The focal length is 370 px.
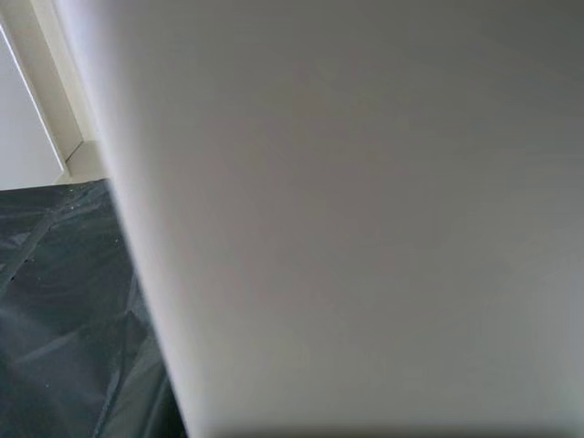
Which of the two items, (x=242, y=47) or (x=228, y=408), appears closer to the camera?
(x=242, y=47)

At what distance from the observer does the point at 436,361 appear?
51 mm

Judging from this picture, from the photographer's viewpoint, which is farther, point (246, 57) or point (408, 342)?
point (408, 342)

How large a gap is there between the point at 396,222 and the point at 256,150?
0.68 inches

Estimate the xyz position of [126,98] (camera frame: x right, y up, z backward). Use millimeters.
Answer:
(-15, 10, -32)

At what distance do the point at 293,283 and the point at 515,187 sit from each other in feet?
0.09

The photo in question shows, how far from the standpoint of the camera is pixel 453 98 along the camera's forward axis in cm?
3.3

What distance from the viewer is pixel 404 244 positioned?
0.138ft

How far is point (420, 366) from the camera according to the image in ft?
0.17

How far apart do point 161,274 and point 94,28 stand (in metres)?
0.03

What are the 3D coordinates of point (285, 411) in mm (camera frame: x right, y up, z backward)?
(-2, -32, -60)

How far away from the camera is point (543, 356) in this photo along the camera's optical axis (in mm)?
48

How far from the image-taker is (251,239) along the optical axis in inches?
1.76

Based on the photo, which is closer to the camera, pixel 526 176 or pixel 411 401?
pixel 526 176

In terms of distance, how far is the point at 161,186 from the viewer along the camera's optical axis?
4.1 centimetres

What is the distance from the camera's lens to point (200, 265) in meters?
0.05

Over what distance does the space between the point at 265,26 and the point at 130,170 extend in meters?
0.02

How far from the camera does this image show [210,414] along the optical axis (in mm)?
63

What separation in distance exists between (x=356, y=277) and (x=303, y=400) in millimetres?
26

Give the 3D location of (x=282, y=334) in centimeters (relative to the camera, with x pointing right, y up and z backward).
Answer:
(-0.2, -1.6, -5.2)
